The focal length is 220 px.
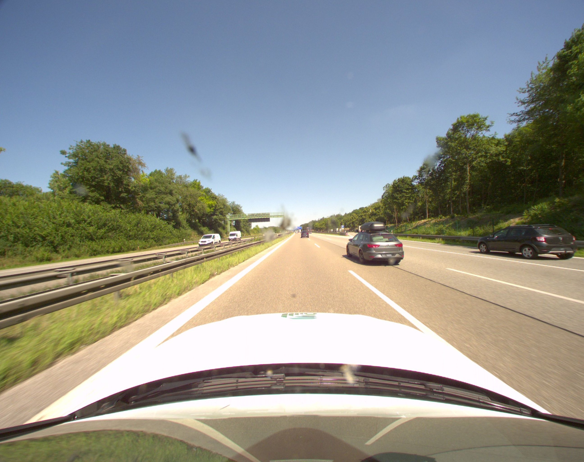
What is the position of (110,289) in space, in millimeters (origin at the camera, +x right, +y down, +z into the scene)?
(-3511, 1125, 4142)

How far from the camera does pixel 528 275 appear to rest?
23.1ft

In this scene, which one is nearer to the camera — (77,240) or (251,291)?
(251,291)

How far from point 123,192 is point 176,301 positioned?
4230cm

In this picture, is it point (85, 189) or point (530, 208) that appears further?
point (85, 189)

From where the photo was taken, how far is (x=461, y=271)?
7886 mm

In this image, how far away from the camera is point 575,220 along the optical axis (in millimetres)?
15723

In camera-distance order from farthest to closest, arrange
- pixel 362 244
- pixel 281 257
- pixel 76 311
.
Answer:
pixel 281 257, pixel 362 244, pixel 76 311

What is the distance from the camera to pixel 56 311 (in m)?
3.23

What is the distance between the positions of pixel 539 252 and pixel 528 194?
42.6 m

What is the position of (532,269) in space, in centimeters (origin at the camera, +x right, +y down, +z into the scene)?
(854, 143, 791)

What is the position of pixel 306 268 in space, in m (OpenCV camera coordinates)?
(0.47, 1.64, 9.50)

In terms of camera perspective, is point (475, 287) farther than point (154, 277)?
Yes

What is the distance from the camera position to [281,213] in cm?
7977

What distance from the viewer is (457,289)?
5562 millimetres

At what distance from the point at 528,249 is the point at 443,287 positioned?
835cm

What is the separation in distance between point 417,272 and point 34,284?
11.0 metres

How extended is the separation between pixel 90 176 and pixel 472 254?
47.1 meters

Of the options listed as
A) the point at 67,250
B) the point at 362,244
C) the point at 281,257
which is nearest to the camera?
the point at 362,244

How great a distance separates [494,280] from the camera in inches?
256

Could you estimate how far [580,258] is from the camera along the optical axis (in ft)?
31.2

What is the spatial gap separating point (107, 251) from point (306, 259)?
99.7 feet

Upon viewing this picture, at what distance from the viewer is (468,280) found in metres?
6.48
